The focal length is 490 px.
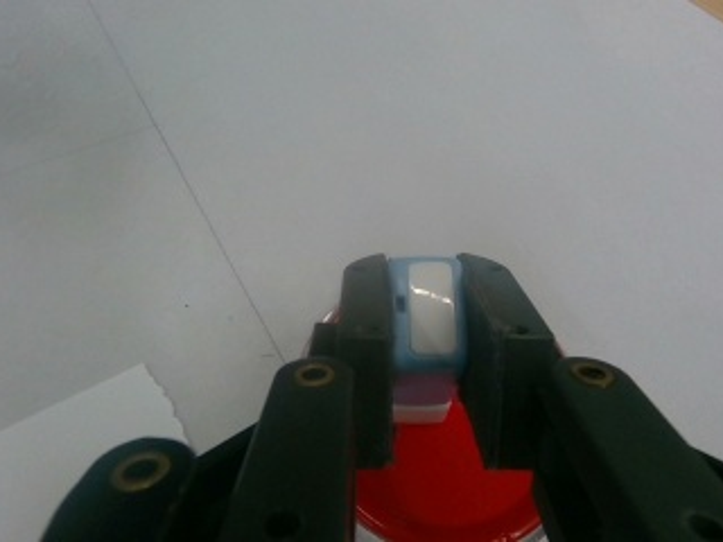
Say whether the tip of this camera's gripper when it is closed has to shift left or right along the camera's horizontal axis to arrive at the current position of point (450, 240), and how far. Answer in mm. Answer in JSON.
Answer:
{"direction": "right", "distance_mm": 19}

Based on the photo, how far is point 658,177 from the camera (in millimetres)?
198

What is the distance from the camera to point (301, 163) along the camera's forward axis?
0.19 m

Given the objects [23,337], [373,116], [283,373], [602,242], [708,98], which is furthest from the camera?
[708,98]

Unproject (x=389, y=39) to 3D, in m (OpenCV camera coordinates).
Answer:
(0.014, -0.112, 0.235)

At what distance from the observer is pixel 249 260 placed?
0.547 ft

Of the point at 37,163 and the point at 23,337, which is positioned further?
the point at 37,163

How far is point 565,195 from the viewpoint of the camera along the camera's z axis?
0.624ft

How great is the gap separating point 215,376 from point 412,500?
0.07 metres

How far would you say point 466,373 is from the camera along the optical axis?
0.09m

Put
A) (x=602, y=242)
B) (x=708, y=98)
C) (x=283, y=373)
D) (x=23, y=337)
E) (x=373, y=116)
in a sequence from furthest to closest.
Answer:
(x=708, y=98)
(x=373, y=116)
(x=602, y=242)
(x=23, y=337)
(x=283, y=373)

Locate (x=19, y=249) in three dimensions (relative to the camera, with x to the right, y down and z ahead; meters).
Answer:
(-0.112, -0.007, 0.164)

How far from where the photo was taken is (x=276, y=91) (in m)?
0.21

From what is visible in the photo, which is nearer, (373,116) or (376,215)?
(376,215)

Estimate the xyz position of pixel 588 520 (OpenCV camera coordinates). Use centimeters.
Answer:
(2.8, 3.1, 5.9)

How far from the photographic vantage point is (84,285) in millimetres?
159

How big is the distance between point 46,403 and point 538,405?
0.13 meters

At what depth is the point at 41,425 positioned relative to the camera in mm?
135

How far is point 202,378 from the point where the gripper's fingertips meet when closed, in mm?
72

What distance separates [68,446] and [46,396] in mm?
17

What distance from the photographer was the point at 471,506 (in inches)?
4.66

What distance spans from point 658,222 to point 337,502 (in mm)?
185

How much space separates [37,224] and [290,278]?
0.09 m

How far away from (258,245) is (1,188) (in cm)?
9.4

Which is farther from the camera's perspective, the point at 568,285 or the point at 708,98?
the point at 708,98

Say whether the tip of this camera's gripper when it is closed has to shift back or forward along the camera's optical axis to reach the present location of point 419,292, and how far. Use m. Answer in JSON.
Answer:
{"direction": "back", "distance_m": 0.019}

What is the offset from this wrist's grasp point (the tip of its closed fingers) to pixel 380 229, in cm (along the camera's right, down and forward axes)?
(-0.6, -2.1, 6.5)
